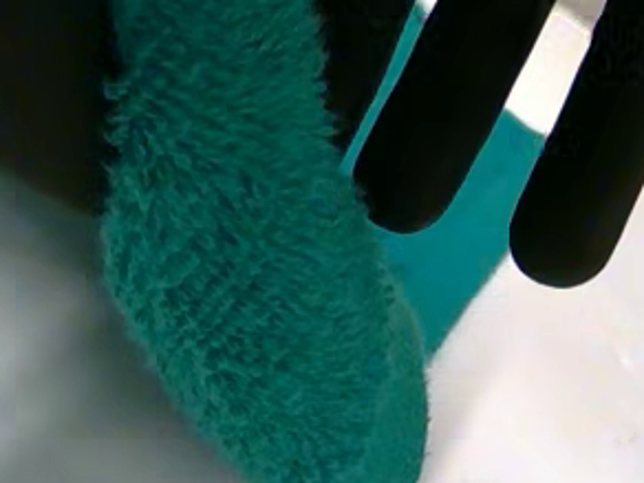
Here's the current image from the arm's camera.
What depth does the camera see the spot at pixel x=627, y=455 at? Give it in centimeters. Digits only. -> 25.9
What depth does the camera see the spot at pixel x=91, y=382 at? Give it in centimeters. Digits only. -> 18.5
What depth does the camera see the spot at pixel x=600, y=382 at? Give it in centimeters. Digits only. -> 28.2
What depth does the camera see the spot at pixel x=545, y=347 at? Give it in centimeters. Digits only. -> 28.2
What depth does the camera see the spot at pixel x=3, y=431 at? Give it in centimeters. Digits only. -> 16.8
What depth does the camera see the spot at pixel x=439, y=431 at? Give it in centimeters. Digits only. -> 22.8
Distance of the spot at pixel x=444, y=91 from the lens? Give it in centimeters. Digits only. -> 13.4
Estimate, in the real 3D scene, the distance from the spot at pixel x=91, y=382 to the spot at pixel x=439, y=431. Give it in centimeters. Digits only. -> 9.3
